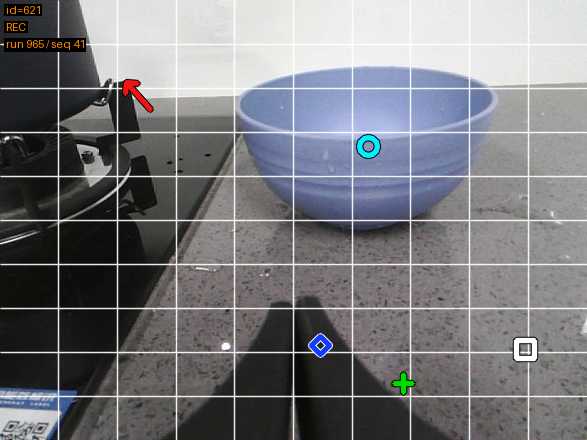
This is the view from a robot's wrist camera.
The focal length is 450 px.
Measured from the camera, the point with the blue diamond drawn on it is 8.8 cm away.
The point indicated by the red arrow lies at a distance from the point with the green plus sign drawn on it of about 31.1 cm.
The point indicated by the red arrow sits 36.4 cm from the camera.
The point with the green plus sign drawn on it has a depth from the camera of 17.5 cm.
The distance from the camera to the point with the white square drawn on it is 18.7 cm.
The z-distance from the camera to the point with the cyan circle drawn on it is 20.2 cm.
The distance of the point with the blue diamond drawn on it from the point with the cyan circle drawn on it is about 12.9 cm.
